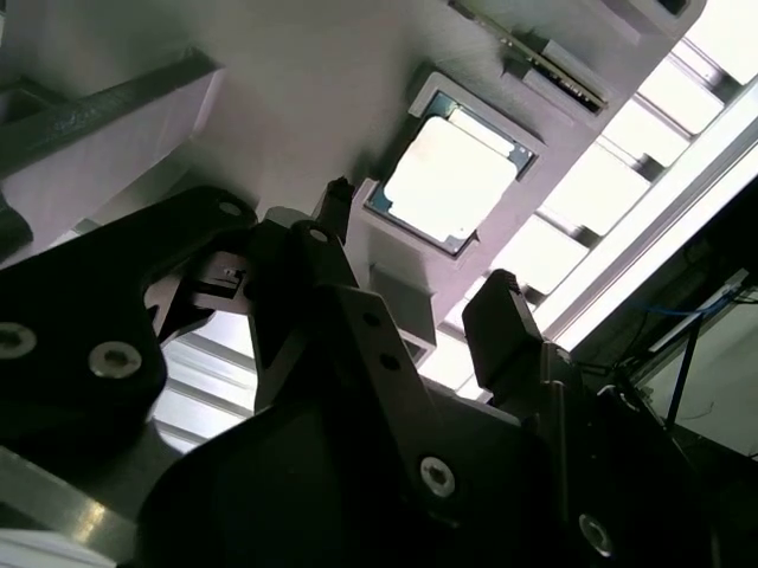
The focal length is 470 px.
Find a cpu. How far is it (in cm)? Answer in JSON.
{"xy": [451, 178], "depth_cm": 18.6}
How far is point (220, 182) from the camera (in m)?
0.203
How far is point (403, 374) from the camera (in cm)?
8.2
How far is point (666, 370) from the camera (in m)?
1.168
